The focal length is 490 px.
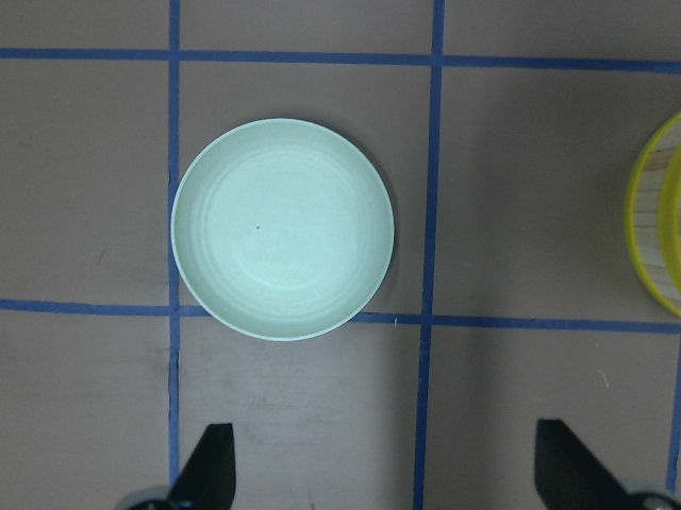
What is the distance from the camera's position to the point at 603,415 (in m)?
0.468

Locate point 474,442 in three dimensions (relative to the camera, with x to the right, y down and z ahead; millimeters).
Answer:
(125, 183, 475)

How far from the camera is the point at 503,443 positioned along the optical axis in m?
0.474

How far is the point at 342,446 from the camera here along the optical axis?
481 millimetres

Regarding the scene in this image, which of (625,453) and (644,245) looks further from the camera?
(625,453)

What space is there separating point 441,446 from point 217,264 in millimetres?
278

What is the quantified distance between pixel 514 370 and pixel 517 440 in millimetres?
70

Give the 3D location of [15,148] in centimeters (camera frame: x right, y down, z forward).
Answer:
(-31.5, -10.1, 46.7)

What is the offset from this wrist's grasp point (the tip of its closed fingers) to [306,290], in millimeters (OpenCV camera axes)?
(-48, -24, 304)

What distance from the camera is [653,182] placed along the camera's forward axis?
0.410m

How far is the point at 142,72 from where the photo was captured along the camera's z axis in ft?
1.497

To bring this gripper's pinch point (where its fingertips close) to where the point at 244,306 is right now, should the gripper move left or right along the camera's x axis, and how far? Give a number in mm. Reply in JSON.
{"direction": "left", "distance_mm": 107}

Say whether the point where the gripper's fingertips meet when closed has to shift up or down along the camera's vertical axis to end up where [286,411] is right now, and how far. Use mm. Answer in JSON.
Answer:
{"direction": "down", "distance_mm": 95}

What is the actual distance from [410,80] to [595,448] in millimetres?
391

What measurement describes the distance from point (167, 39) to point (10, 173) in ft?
0.654

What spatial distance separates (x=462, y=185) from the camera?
45.4 centimetres

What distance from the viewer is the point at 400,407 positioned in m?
0.475

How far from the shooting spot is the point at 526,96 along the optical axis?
1.460 ft

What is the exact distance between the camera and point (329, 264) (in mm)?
461

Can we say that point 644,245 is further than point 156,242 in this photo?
No

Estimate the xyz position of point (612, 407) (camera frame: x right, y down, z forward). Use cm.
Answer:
(25.4, 14.6, 46.7)

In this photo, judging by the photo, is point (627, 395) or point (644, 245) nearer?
point (644, 245)

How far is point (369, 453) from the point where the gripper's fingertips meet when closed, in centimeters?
34.8

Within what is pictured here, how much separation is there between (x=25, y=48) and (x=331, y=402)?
44.4cm

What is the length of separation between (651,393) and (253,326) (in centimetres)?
38.1
